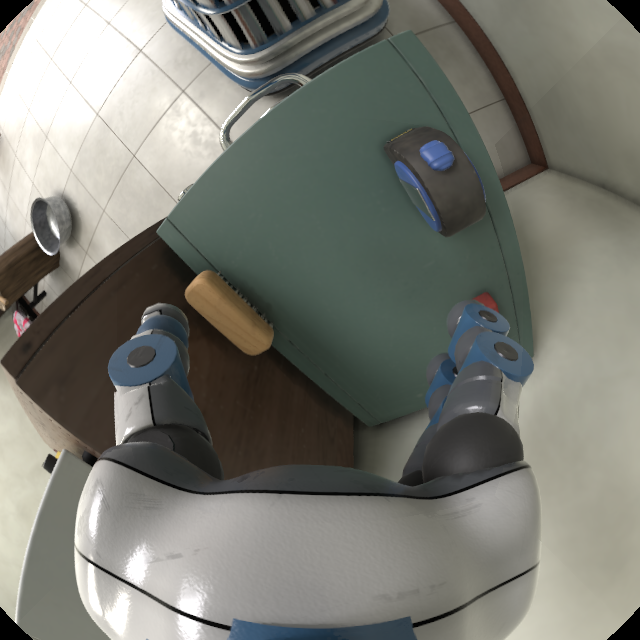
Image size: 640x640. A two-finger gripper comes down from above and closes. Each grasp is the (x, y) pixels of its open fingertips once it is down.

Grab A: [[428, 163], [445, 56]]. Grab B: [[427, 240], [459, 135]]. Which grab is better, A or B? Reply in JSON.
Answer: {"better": "B", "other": "finger_hits_object"}

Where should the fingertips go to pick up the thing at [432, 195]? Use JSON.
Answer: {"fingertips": [[396, 201], [474, 158]]}

